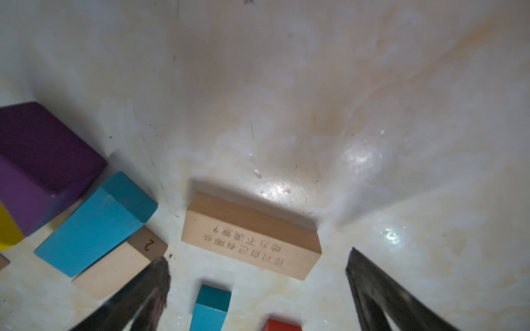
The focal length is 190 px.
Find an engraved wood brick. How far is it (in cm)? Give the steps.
Pixel: (227, 229)
Endpoints: (186, 215), (317, 259)
Size in the image = √((317 - 186)² + (259 - 215)²) = 138 px
Physical size ≈ 7.5 cm
Depth = focal length · physical size / size in the image = 190 · 7.5 / 138 = 10.3 cm
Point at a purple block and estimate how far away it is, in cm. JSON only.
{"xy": [50, 166], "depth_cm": 8.5}
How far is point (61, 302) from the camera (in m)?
0.18
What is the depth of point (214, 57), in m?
0.08
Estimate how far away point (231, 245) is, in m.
0.10
